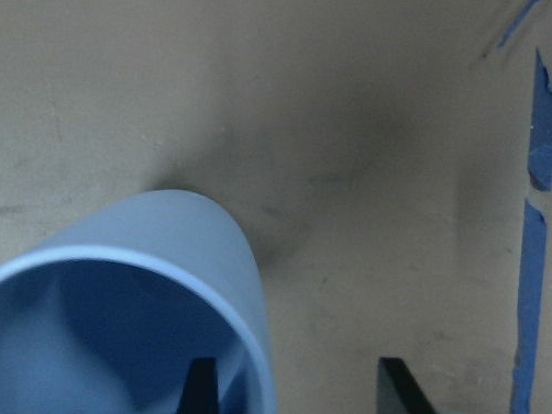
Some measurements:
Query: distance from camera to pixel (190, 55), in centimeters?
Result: 19.2 cm
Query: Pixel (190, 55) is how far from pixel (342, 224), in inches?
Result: 3.6 in
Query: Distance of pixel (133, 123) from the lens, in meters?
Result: 0.199 m
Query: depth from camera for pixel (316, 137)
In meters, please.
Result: 0.201 m
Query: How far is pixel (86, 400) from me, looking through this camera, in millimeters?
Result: 160 mm
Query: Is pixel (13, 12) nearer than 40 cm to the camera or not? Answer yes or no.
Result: yes
